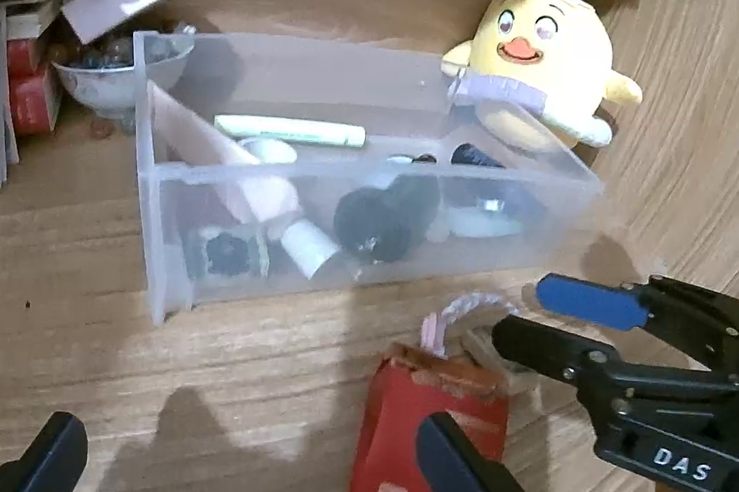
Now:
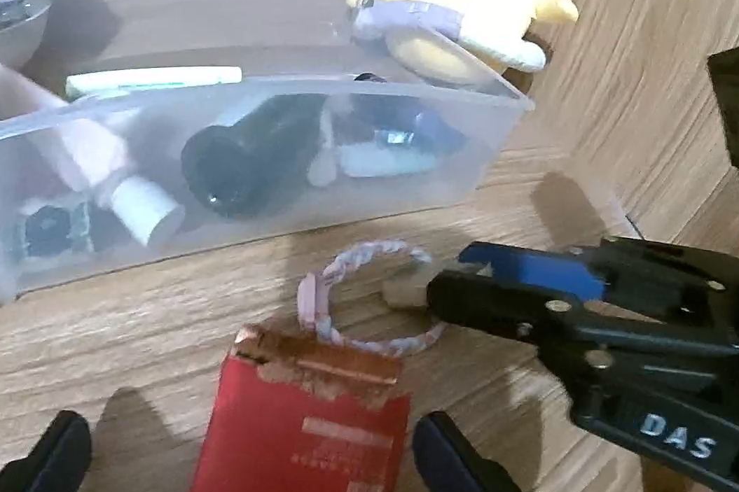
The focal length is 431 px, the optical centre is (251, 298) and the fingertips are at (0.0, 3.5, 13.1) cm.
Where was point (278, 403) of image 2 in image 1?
[425, 400]
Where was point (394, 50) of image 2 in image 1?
[482, 118]
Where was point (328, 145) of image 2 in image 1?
[441, 207]
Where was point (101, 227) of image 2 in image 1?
[274, 258]
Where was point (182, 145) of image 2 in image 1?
[337, 198]
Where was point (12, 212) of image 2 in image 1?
[194, 234]
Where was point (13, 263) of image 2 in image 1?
[194, 277]
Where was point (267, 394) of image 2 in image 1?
[418, 393]
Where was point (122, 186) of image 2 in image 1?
[294, 227]
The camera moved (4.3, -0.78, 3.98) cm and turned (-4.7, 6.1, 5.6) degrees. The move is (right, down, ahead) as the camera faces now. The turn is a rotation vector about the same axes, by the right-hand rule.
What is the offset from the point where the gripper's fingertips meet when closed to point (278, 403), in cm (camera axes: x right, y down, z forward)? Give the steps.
Match in image 1: (425, 400)
Lens distortion: too large to triangulate
Depth by eye ≈ 11.3 cm
Right of the camera = (x − centre x) × depth / focal length = (278 − 251) × 11.3 / 431 = 0.7 cm
Down from the camera = (y − centre y) × depth / focal length = (403 − 298) × 11.3 / 431 = 2.8 cm
Offset = (right, down, depth) − fingertips = (0.7, 2.8, 11.3) − (0.0, 3.5, 13.1) = (0.7, -0.7, -1.8) cm
Between the fingers? maybe
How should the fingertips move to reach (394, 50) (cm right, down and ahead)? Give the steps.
Match in image 1: (482, 118)
Lens distortion: too large to triangulate
Depth by eye ≈ 23.9 cm
Right of the camera ≈ 9.4 cm
Down from the camera ≈ -16.4 cm
Offset = (right, down, depth) − fingertips = (9.4, -16.4, 23.9) − (0.0, 3.5, 13.1) = (9.4, -19.9, 10.8) cm
Between the fingers? no
